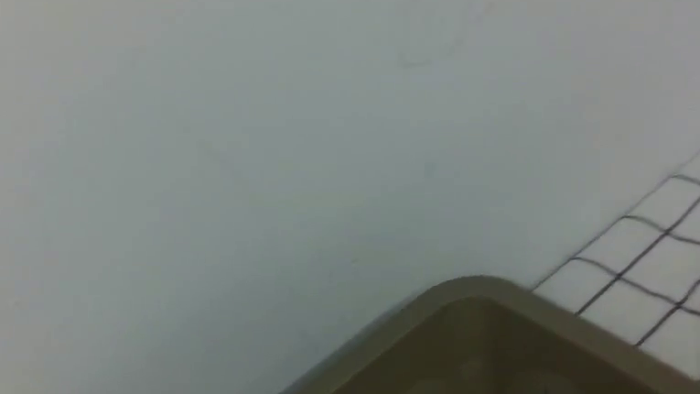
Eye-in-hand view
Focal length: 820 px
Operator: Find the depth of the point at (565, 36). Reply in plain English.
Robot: The distance between the lens and the point at (565, 36) is 45.6 centimetres.
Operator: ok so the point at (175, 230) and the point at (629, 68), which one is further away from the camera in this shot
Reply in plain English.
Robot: Given the point at (175, 230) and the point at (629, 68), the farther one from the lens is the point at (629, 68).
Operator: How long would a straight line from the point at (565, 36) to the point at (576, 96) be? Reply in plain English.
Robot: The Euclidean distance from the point at (565, 36) to the point at (576, 96) measures 4.1 centimetres.
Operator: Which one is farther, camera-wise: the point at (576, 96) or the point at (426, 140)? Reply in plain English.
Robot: Ranking the point at (576, 96) and the point at (426, 140) by depth, the farther comes out as the point at (576, 96).
